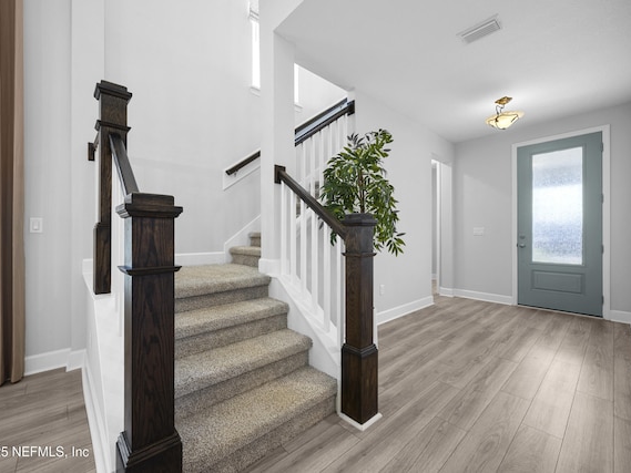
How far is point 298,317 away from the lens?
1995mm

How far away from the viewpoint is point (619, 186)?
137 inches

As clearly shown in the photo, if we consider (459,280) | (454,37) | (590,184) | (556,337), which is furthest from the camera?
(459,280)

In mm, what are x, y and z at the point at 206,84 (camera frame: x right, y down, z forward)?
(-1144, -1604, 3156)

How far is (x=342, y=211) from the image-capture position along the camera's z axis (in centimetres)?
257

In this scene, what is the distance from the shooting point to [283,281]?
217cm

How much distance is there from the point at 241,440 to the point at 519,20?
3226 millimetres

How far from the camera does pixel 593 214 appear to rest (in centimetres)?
366

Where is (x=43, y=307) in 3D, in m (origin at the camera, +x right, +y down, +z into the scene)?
(-2.01, 0.52, 2.24)

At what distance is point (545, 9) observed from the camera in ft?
6.73

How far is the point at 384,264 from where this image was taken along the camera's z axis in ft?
11.9

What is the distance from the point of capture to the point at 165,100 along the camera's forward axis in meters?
2.91

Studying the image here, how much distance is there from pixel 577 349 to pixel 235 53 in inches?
181

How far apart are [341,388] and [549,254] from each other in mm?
3911

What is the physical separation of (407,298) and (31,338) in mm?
3725

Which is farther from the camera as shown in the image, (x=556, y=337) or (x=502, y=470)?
(x=556, y=337)

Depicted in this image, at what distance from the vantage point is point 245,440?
4.29ft

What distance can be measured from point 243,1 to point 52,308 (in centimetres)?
359

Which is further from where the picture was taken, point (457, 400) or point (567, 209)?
point (567, 209)

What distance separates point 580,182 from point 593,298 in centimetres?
150

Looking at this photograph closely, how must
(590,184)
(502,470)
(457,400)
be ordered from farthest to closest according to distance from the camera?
(590,184)
(457,400)
(502,470)

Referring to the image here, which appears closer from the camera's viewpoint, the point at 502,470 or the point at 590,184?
the point at 502,470

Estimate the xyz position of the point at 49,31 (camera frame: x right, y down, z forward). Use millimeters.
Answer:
(-2004, -1547, 2284)
